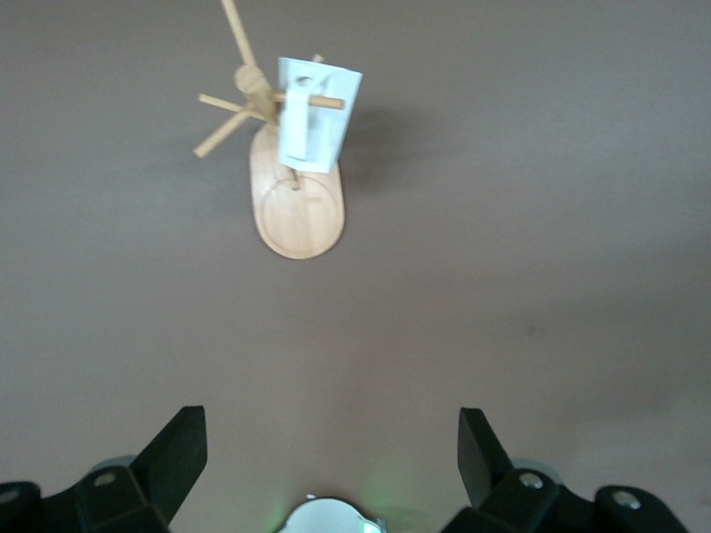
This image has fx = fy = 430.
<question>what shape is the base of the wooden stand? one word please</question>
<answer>oval</answer>
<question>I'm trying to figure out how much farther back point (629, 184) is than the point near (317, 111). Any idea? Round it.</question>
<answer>10 inches</answer>
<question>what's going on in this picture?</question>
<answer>a wooden stand with several pegs sits on a plain grey surface with a pale blue piece hanging on it, and black gripper fingers show at the bottom edge.</answer>
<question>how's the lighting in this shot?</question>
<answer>dim and a bit soft</answer>
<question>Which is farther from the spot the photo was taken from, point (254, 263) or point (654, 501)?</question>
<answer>point (254, 263)</answer>
